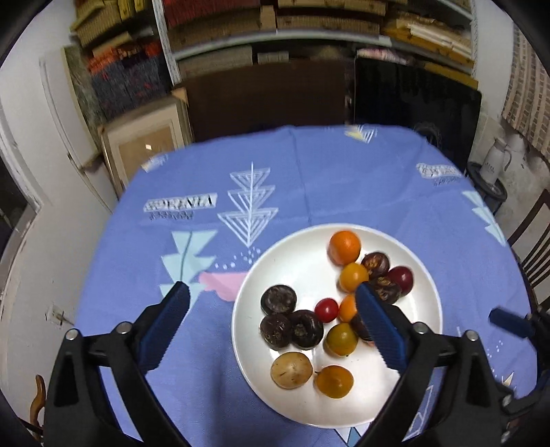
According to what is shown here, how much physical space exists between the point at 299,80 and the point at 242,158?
0.699m

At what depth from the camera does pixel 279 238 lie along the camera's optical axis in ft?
1.067

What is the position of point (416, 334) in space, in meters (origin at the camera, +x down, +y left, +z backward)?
(0.042, -0.056, -0.060)

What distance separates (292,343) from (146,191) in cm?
46.0

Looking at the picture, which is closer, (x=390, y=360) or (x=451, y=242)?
(x=390, y=360)

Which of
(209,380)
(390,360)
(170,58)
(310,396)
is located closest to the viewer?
(390,360)

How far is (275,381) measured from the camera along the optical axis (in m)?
0.174

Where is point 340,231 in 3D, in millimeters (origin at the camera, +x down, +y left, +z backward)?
(7, -87, -262)

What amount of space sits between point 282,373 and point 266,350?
0.148 feet

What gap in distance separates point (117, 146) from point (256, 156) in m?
1.065

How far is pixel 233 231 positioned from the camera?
34.2cm

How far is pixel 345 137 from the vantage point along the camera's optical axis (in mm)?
500

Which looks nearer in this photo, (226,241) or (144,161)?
(226,241)

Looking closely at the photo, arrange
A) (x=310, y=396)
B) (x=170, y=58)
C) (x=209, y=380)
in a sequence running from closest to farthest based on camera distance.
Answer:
(x=310, y=396)
(x=209, y=380)
(x=170, y=58)

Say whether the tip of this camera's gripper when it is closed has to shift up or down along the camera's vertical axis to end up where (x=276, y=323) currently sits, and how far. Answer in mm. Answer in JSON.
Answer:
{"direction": "down", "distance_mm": 65}

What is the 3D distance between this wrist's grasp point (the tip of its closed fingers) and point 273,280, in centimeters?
13.7

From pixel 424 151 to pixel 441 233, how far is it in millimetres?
284

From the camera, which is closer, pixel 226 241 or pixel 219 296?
pixel 219 296

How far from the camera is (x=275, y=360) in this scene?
0.190m

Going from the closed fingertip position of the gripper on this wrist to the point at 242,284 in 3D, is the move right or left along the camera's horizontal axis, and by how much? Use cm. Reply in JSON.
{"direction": "left", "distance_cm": 3.4}

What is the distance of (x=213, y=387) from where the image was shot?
19.1cm

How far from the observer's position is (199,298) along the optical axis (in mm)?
266

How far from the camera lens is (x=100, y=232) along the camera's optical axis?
40.65 inches

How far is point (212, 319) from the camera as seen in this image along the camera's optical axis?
0.249m

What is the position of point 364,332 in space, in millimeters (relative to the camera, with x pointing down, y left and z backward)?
(105, -91, -176)

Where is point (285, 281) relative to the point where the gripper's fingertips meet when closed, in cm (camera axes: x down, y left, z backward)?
(3.6, -1.7, -13.6)

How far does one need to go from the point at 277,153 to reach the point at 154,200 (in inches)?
11.88
